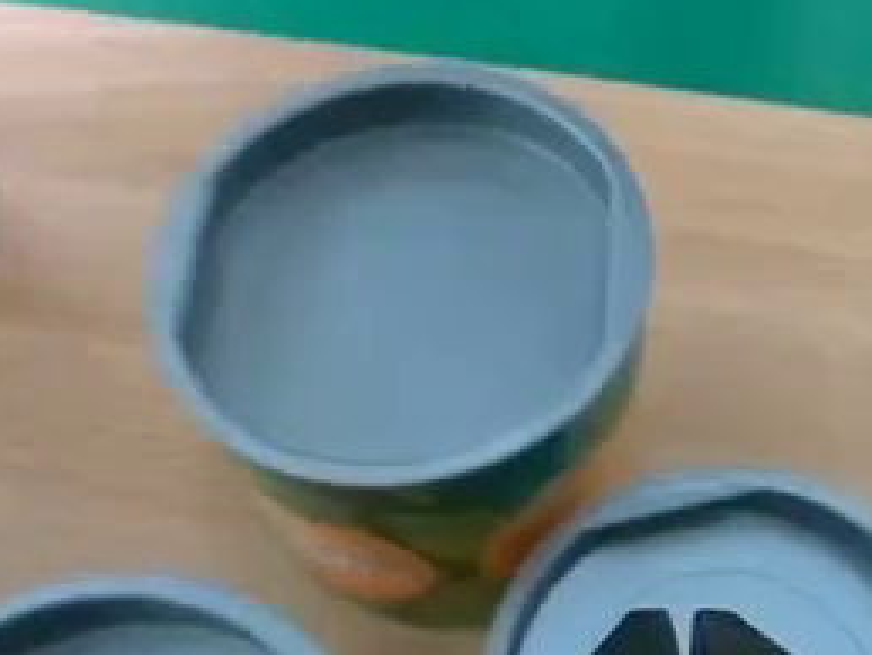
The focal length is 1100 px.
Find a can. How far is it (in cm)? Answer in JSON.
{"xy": [397, 298], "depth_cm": 14.2}
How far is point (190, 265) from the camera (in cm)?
13.8
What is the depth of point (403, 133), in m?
0.152
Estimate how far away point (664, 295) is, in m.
0.201
